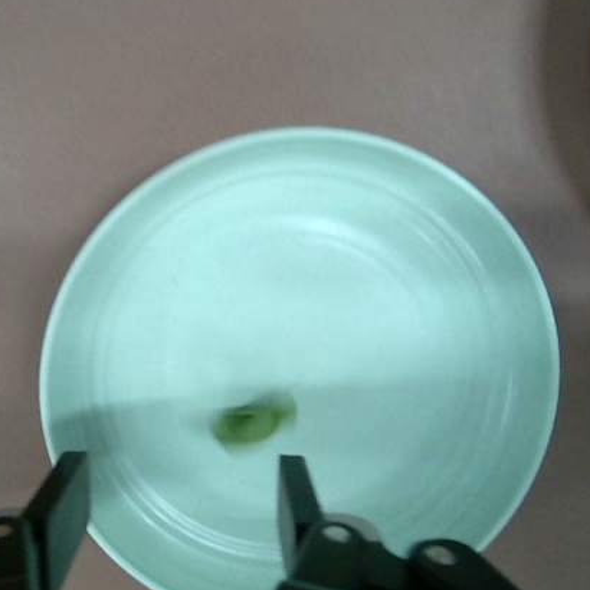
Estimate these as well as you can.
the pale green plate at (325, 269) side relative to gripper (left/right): right
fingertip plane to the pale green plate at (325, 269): 0.065 metres
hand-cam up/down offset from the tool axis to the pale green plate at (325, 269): up 0.064 metres
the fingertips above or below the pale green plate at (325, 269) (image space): below
